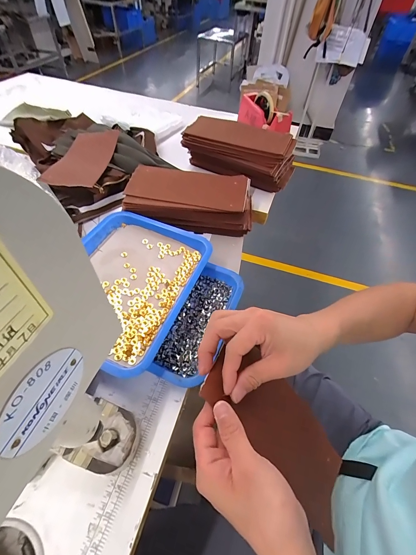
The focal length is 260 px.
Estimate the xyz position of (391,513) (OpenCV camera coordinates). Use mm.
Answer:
(220, 283, 314)

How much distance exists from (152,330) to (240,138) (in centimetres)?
55.4

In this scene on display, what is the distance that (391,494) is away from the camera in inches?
13.19

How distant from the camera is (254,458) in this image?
228 millimetres

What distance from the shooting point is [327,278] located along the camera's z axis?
4.500 ft

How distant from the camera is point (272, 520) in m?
0.198

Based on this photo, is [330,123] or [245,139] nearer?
[245,139]

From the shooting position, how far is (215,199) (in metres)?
0.612

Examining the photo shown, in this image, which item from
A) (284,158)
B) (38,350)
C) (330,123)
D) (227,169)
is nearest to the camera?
(38,350)

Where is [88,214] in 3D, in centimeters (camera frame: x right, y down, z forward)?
(-26.0, -13.7, 57.0)

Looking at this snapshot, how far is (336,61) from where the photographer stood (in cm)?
171.4

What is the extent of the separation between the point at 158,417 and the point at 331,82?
7.859ft

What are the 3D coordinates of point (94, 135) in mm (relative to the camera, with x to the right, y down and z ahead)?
(-290, -363, 670)

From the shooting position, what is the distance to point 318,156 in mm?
2107

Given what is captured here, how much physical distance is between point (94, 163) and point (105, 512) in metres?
0.631

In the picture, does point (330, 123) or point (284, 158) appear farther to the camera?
point (330, 123)

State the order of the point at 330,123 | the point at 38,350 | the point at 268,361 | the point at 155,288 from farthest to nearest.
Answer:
the point at 330,123, the point at 155,288, the point at 268,361, the point at 38,350

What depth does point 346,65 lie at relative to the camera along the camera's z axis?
167.7 cm

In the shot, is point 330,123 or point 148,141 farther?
point 330,123

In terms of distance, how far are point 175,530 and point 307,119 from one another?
8.311 feet

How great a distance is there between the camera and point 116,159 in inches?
24.74

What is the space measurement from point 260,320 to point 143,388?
21.8cm
